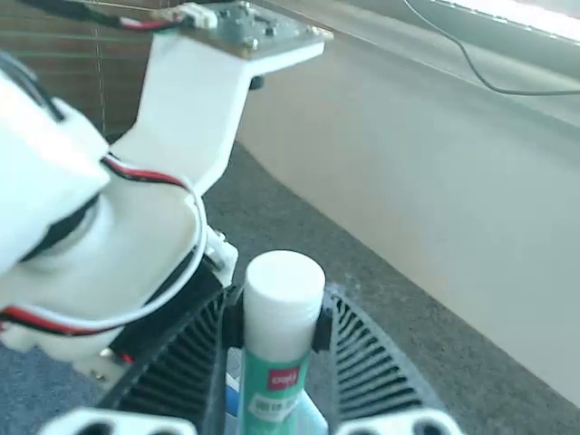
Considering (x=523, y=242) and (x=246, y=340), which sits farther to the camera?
(x=523, y=242)

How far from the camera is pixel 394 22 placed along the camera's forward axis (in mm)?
396

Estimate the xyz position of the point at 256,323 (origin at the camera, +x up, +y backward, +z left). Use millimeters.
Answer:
(-29, -111, 12)

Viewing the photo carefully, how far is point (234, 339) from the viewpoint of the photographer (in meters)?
0.11

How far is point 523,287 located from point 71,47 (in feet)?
2.02

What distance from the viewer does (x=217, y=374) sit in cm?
9.2

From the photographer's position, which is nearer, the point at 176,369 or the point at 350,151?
the point at 176,369

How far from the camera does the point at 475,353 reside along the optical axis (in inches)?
16.85

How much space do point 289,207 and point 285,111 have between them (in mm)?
138

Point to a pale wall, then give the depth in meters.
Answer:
(435,181), 0.446 meters

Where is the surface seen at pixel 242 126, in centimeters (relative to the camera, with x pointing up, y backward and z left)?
(14.9, -66.7, 9.5)

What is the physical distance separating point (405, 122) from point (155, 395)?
0.42 metres

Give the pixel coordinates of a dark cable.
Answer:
(471, 63)

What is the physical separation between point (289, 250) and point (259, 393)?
0.39 m

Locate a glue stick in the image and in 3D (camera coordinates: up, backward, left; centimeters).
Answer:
(283,290), at (-1.9, -10.9, 0.5)

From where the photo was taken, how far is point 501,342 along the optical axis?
440mm

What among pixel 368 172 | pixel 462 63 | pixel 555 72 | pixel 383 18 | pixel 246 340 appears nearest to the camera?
pixel 246 340

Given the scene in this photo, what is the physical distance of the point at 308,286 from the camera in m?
0.11

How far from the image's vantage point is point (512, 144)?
37.6 cm

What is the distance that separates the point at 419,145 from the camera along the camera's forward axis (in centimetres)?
44.7
